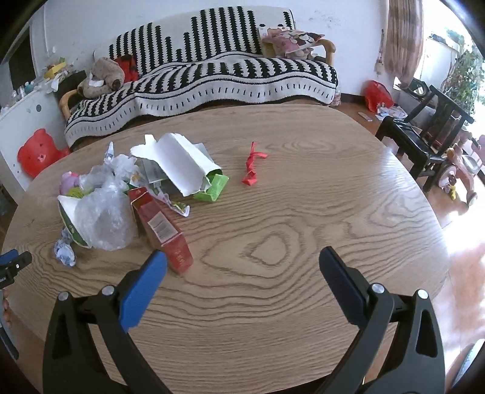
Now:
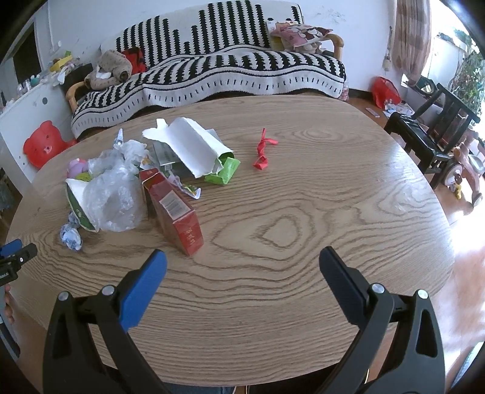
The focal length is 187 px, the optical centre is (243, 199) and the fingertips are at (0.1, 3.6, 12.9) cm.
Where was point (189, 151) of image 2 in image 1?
[177, 168]
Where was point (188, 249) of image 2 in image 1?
[179, 268]
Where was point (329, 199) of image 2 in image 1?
[320, 214]
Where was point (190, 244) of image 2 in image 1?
[180, 264]
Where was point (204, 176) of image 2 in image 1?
[192, 195]
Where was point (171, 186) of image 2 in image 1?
[159, 206]
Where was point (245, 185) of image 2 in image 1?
[234, 202]
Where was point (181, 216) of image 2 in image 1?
[169, 239]
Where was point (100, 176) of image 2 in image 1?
[90, 195]
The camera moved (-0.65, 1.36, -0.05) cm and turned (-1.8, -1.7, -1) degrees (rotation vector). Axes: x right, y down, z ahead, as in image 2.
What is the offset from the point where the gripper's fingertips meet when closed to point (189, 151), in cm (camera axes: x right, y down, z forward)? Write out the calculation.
In image 1: (177, 168)
Lens distortion: too large to triangulate
Depth ~ 22.5 cm
Right of the camera ~ -6.9 cm
Down from the camera ~ -6.1 cm
From the fingertips = (right, down, depth) - fingertips = (-6.9, -6.1, 22.5) - (0.1, 3.6, 12.9) = (-7.0, -9.7, 9.6) cm
Between the fingers? no
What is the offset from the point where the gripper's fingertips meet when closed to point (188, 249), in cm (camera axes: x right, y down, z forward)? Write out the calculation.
In image 1: (179, 268)
Lens distortion: too large to triangulate
Depth ~ 17.6 cm
Right of the camera ~ -5.5 cm
Down from the camera ~ 5.0 cm
From the fingertips = (right, down, depth) - fingertips = (-5.5, 5.0, 17.6) - (0.1, 3.6, 12.9) = (-5.6, 1.4, 4.7) cm
Between the fingers? no
